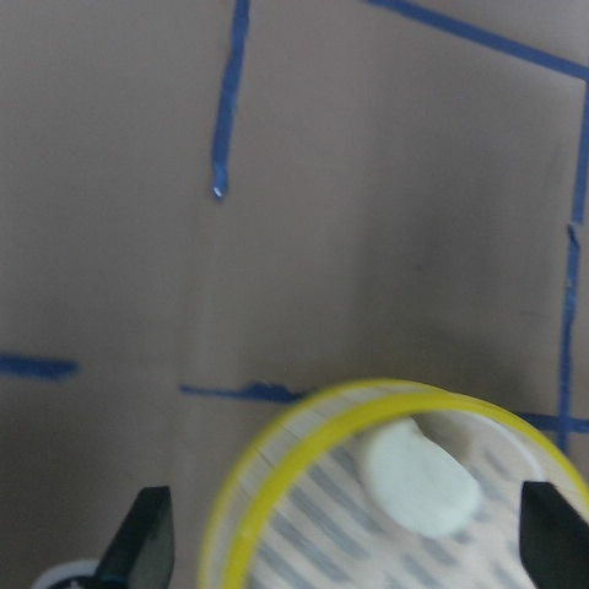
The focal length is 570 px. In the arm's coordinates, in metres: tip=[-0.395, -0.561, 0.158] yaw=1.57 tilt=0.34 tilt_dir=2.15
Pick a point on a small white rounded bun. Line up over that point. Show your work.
Small white rounded bun: pixel (410, 477)
Spot straight below the gripper: (239, 421)
Offset right in the picture ≈ 0.064 m
Offset up in the picture ≈ -0.018 m
Picture right, in the arm's axes = (cos(yaw), sin(yaw)) = (cos(1.57), sin(1.57)) = (0.001, 1.000)
Picture up, in the arm's axes = (-sin(yaw), cos(yaw)) = (-1.000, 0.001)
Move = offset right × picture right + offset up × picture up = 0.064 × (0.001, 1.000) + (-0.018) × (-1.000, 0.001) = (0.018, 0.064) m
New position = tip + move = (-0.395, -0.561) + (0.018, 0.064) = (-0.377, -0.497) m
Length of the move = √(0.018² + 0.064²) = 0.066 m
Lined up to begin with (within 0.02 m)? 0.066 ≥ 0.02, so no
